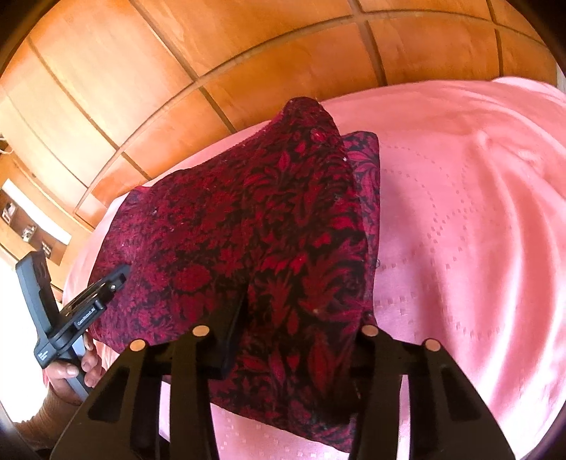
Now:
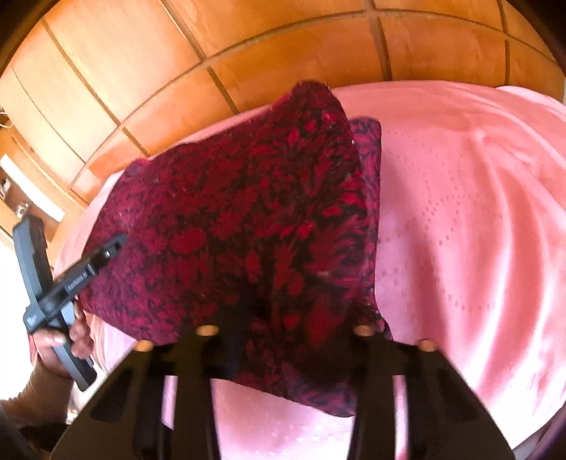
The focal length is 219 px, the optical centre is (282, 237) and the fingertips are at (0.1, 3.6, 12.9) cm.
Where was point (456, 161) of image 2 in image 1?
[460, 171]
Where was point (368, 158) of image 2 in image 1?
[365, 177]
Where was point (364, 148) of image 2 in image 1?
[360, 166]
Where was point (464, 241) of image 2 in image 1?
[473, 260]
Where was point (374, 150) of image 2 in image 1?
[372, 167]
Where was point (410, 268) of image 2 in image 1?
[416, 295]
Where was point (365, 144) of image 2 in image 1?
[361, 161]
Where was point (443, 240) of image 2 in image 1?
[450, 262]
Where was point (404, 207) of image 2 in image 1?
[409, 230]
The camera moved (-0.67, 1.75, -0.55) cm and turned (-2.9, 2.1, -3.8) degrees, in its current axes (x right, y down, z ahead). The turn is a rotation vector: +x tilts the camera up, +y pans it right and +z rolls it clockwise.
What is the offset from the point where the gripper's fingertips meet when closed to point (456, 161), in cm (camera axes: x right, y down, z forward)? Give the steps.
In image 1: (460, 171)
Lens distortion: too large to triangulate
Depth ≈ 16.2 cm
Right of the camera ≈ 17.9 cm
Down from the camera ≈ -7.8 cm
From the fingertips = (right, down, depth) - fingertips = (17.9, -7.8, 16.2) - (0.1, 3.6, 12.9) = (17.8, -11.4, 3.3) cm
If I closed now, would that point be between the fingertips? no
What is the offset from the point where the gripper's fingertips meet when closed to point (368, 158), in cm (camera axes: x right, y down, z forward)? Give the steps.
In image 1: (365, 177)
Lens distortion: too large to triangulate
Depth ≈ 14.9 cm
Right of the camera ≈ 6.5 cm
Down from the camera ≈ -5.9 cm
From the fingertips = (right, down, depth) - fingertips = (6.5, -5.9, 14.9) - (0.1, 3.6, 12.9) = (6.4, -9.5, 2.0) cm
If I closed now, would that point be between the fingertips? no
